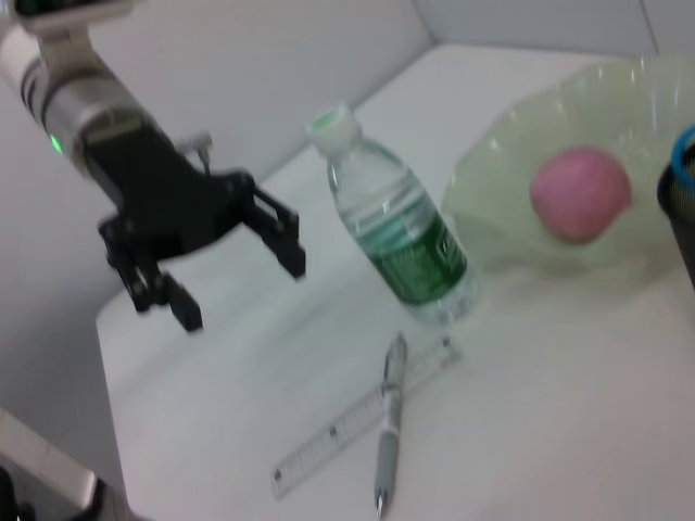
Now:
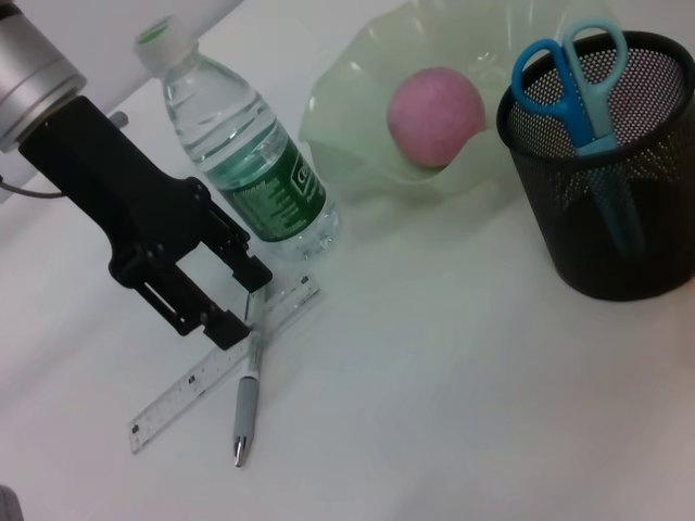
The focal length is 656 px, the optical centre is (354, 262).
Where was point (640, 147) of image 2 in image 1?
out of view
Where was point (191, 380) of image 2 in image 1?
[333, 432]
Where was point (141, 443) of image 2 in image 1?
[283, 490]
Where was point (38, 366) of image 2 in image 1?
[189, 411]
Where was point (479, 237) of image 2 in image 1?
[626, 310]
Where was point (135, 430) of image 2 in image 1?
[277, 476]
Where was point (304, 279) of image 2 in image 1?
[445, 341]
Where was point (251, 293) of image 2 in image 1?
[390, 354]
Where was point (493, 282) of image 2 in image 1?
[643, 355]
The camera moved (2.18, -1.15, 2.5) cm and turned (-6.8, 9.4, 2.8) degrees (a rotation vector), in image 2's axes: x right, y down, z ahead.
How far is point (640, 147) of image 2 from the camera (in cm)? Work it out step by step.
Match in image 1: out of view, so can't triangulate
Depth by eye ≈ 25.8 cm
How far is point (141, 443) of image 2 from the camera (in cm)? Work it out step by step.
Match in image 1: (283, 490)
Lens distortion: small
Corrected for the turn = (283, 490) rotated by (6.8, -9.4, -2.8) degrees = (185, 417)
Parallax in x = 185 - 141 = 44 px
Pixels from centre = 185 - 354 = -169 px
Depth = (focal length * move right - pixels from centre * move ahead) / parallax = (656 * 2.18 - (-169) * 2.5) / 44 = (1430.08 - (-422.5)) / 44 = 1852.58 / 44 = 42.1 cm
